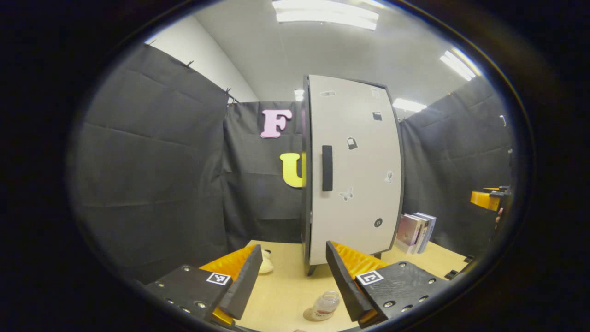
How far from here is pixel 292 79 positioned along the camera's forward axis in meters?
2.618

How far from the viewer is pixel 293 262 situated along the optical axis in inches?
24.67

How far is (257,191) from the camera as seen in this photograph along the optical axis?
1.131 metres

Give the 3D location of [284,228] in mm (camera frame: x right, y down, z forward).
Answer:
(-72, 549, 1068)

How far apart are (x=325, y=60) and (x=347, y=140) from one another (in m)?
2.564

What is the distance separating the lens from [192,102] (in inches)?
31.46

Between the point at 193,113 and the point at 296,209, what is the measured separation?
115.1 centimetres

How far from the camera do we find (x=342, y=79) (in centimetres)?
45.6

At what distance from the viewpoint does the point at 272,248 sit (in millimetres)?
787

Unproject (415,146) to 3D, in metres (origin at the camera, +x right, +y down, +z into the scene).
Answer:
(1.282, -0.253, 1.154)

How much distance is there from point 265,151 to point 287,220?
2.189 ft

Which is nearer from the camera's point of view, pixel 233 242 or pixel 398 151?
pixel 398 151

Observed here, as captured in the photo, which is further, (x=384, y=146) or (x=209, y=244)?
(x=209, y=244)

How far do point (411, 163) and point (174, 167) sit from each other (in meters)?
2.003

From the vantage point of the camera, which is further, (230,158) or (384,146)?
(230,158)

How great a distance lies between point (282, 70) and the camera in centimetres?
233.2

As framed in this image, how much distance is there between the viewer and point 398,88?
211.6 centimetres
